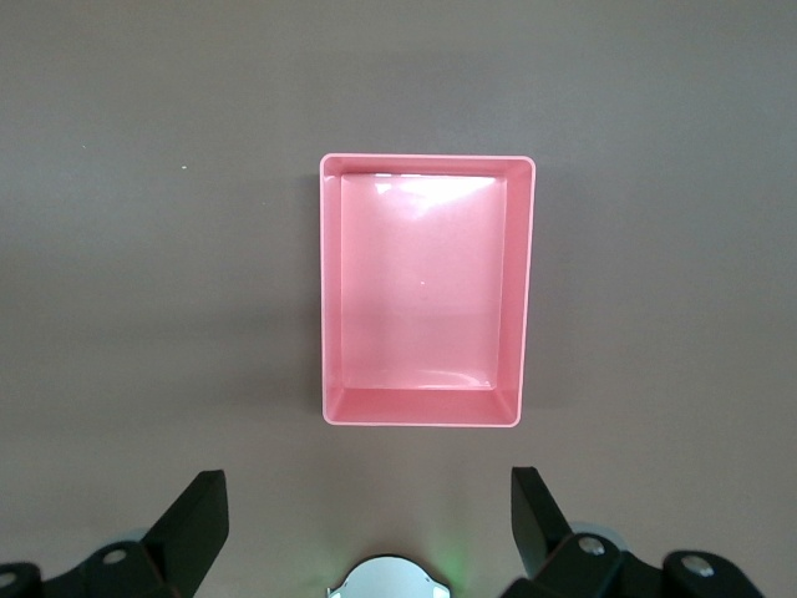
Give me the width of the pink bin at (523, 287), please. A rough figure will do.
I'd put it at 0.25 metres.
